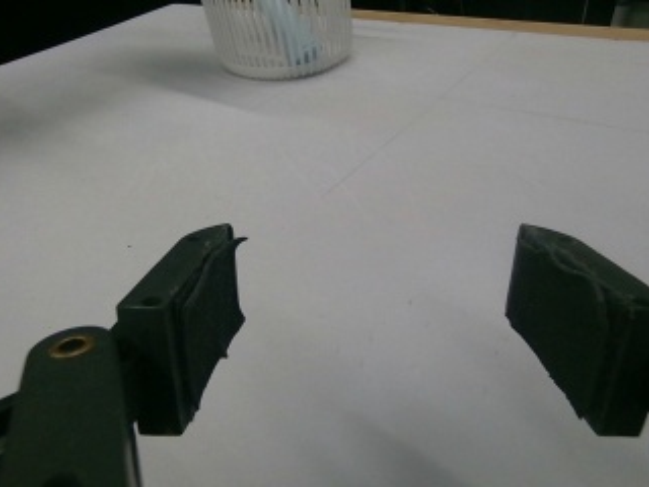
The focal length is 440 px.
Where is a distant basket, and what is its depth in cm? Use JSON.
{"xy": [276, 35], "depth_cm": 33.4}
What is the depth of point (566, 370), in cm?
8.3
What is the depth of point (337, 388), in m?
0.150
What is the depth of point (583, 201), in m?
0.207
